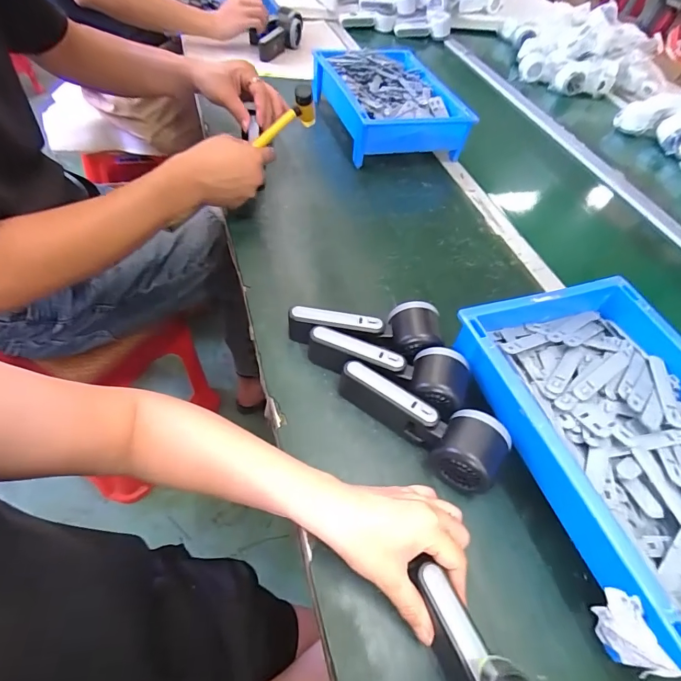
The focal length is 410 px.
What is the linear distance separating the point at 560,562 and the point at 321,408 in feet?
0.83

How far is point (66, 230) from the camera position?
40.6cm

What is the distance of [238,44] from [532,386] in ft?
3.27

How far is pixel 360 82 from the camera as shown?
29.82 inches

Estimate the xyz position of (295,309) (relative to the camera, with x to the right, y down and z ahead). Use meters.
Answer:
(-0.048, -0.033, 0.431)

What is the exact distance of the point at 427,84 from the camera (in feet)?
2.55

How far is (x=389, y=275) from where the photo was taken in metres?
0.54

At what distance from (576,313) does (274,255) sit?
37.5 centimetres

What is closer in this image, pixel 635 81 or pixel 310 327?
pixel 310 327

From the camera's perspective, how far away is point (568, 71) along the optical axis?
1068 mm

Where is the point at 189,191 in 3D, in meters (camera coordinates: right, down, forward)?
(-0.181, -0.178, 0.484)

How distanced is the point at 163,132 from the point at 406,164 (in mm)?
766

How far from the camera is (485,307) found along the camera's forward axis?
40.9cm

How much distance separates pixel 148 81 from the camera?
0.67 metres

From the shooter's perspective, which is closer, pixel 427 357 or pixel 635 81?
pixel 427 357

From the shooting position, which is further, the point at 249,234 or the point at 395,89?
the point at 395,89

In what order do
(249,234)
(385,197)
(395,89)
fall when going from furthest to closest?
(395,89) > (385,197) > (249,234)

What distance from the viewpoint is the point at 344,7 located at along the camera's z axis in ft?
3.78

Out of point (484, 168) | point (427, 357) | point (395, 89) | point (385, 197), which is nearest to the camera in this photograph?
point (427, 357)

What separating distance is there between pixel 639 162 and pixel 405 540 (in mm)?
1132

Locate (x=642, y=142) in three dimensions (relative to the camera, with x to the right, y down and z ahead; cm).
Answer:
(72.6, -47.7, 97.6)

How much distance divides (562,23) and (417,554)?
1565mm

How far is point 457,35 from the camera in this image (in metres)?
1.27
